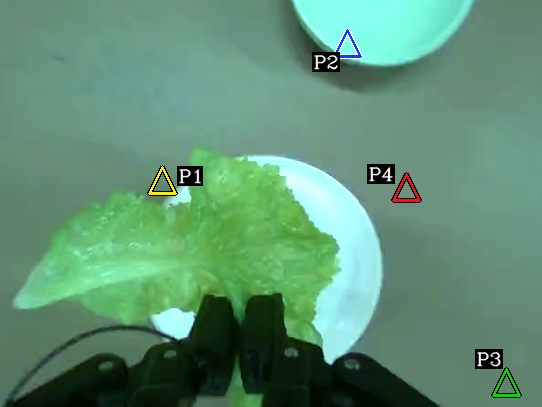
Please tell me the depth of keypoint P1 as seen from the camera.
Roughly 275 millimeters.
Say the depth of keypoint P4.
Roughly 288 millimeters.
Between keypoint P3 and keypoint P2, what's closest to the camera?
It looks like keypoint P2 is nearer.
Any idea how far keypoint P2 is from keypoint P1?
Roughly 168 millimeters in a straight line.
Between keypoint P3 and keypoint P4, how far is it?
Somewhere around 204 millimeters.
